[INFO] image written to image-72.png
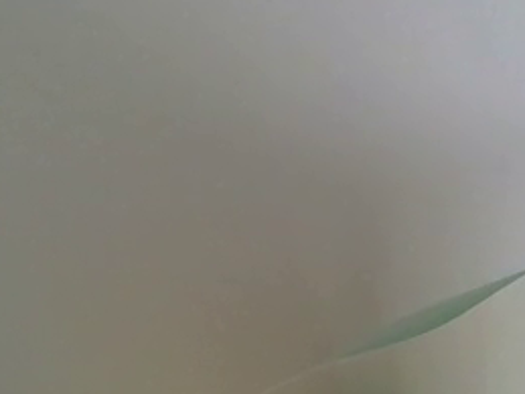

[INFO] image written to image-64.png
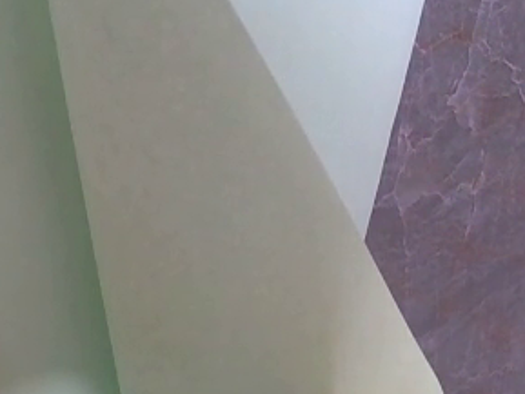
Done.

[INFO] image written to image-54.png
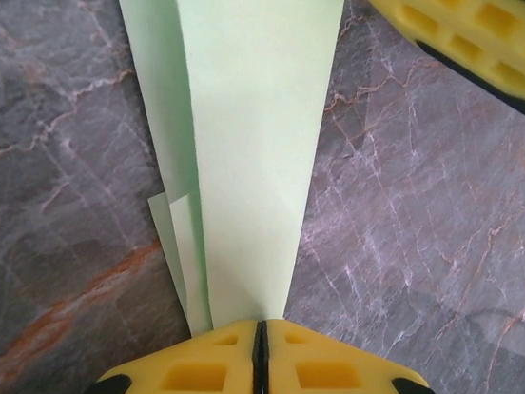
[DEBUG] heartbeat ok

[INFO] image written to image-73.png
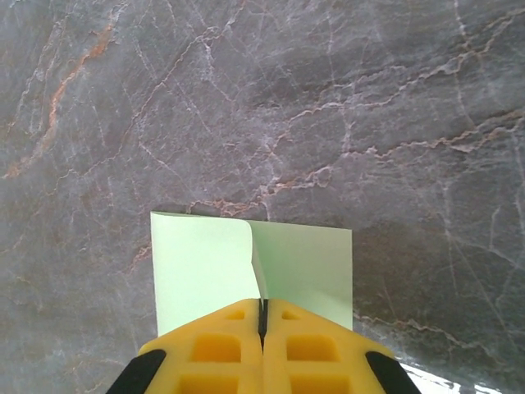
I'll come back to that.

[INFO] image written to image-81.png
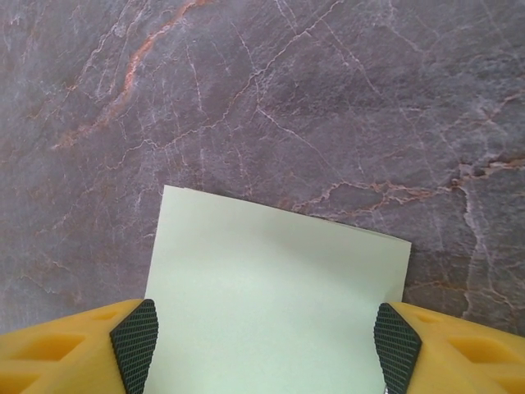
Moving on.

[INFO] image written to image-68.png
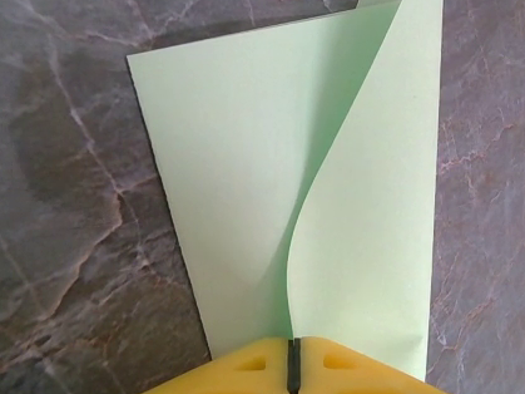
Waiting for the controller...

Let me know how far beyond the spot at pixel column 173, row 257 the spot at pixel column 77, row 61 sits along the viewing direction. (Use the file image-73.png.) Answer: ~2.7 cm
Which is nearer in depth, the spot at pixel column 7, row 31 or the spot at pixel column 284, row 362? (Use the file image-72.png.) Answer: The spot at pixel column 7, row 31
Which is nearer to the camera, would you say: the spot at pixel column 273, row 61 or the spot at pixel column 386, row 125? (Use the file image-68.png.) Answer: The spot at pixel column 273, row 61
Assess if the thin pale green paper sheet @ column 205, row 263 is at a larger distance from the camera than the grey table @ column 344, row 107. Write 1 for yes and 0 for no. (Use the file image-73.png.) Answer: 1
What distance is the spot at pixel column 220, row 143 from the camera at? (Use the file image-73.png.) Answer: ~12.0 cm
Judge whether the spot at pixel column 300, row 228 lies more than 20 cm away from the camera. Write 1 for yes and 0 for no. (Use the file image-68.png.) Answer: 0
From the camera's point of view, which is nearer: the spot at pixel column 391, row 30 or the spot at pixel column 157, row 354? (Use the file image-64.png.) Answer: The spot at pixel column 157, row 354
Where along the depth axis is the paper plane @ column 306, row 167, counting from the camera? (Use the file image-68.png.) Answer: ~9.7 cm
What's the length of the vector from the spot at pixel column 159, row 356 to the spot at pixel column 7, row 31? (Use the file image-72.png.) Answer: ~3.4 cm
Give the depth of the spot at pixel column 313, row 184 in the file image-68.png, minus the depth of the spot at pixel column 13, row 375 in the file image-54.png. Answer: 3.6 cm
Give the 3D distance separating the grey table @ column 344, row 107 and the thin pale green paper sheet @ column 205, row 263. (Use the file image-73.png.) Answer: ~8.1 cm
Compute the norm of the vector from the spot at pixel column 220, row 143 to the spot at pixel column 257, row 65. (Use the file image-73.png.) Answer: ~3.1 cm
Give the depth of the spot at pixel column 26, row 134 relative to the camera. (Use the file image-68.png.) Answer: ~6.3 cm
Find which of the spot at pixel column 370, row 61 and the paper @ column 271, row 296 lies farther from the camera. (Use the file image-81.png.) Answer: The paper @ column 271, row 296
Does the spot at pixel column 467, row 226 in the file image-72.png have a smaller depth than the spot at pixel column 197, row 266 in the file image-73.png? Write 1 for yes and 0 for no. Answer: 1
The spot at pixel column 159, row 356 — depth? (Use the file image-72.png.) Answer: ~8.0 cm
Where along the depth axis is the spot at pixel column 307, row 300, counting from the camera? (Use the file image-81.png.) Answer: ~10.8 cm
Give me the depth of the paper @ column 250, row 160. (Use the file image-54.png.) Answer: ~8.4 cm
